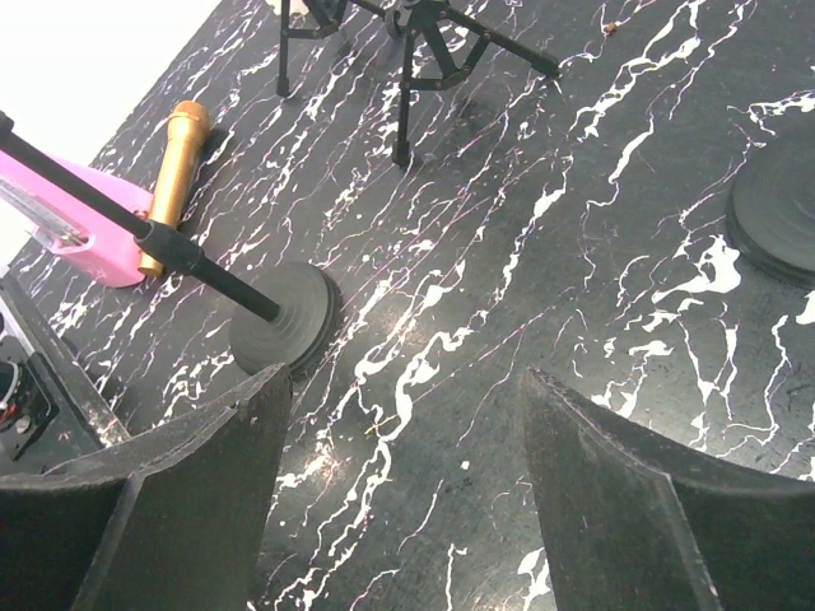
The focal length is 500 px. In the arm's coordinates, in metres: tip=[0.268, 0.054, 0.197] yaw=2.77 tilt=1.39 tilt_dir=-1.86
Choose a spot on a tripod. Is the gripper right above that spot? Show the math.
Tripod: pixel (409, 22)
Going straight down, the gripper lands at: (536, 481)
Gap right in the picture: about -0.036 m
Gap up in the picture: about 0.334 m
Picture right, in the arm's axes = (cos(yaw), sin(yaw)) = (cos(2.77), sin(2.77)) = (-0.932, 0.363)
Picture up, in the arm's axes = (-sin(yaw), cos(yaw)) = (-0.363, -0.932)
Move = gap right * picture right + gap up * picture up = -0.036 * (-0.932, 0.363) + 0.334 * (-0.363, -0.932) = (-0.088, -0.324) m
Target = tip + move = (0.268, 0.054) + (-0.088, -0.324) = (0.180, -0.270) m
Distance to move = sqrt((-0.088)^2 + (-0.324)^2) = 0.336 m
Lined up (within 0.02 m)? 0.336 >= 0.02, so no
